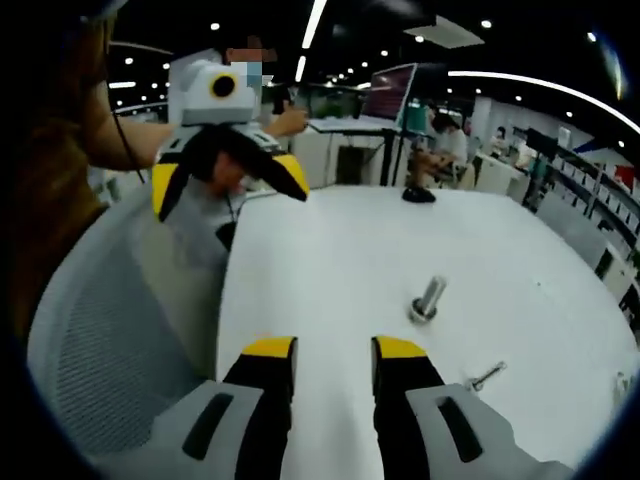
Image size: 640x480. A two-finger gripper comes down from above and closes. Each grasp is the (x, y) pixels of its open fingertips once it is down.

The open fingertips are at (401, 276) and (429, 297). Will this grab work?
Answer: No

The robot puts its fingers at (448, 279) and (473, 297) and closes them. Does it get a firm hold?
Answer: No

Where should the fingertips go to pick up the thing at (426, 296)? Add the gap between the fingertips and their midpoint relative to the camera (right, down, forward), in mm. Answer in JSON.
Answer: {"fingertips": [[418, 286], [445, 308]], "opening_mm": 45, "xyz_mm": [123, 62, 222]}

